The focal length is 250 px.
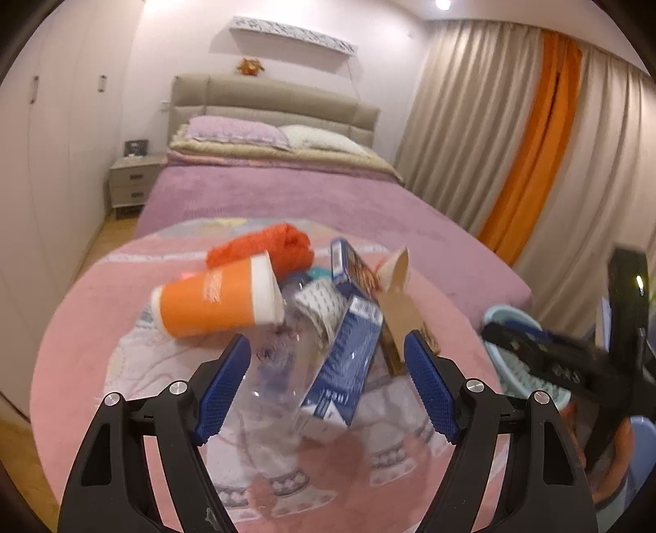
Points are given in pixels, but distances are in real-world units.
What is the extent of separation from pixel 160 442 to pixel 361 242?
1.392ft

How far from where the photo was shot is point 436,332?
315mm

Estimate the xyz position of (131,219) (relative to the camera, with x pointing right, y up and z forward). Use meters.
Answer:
(-1.522, 0.404, 1.476)

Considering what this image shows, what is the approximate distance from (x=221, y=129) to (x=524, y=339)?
1.67 m

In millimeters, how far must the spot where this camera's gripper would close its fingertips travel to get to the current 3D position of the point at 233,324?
91

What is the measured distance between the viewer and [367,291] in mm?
257

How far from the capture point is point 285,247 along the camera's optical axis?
290 mm

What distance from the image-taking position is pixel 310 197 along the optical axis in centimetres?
113.5

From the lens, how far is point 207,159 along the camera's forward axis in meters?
1.20

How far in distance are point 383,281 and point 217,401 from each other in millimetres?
233

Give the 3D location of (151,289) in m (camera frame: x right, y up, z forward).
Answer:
(-0.208, -0.020, 0.243)

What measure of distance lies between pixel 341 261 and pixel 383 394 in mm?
144

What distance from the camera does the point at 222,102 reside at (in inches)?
58.02

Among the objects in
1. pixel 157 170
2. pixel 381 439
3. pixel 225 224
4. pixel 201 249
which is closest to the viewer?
pixel 381 439

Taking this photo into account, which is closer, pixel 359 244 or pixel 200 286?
pixel 200 286

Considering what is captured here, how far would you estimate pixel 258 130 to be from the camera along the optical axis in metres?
1.39

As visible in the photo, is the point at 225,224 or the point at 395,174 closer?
the point at 225,224

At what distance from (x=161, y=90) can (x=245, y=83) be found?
72.1 centimetres

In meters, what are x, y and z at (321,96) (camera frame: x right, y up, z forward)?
(-0.063, 1.498, 1.782)

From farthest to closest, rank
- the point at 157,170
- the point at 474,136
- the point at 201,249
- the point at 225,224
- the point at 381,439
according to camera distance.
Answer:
the point at 474,136
the point at 157,170
the point at 225,224
the point at 201,249
the point at 381,439

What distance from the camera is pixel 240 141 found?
4.305 feet

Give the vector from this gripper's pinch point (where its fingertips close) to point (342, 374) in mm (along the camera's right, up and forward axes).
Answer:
(11, -43, 52)

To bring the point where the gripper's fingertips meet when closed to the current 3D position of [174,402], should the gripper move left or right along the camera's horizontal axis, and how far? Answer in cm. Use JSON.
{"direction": "left", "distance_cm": 4.9}

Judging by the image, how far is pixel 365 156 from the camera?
1768mm

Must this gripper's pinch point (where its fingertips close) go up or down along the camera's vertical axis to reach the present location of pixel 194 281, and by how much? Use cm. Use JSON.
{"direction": "up", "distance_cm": 2.6}

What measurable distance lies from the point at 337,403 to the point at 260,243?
0.622ft

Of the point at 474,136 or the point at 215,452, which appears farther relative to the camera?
the point at 474,136
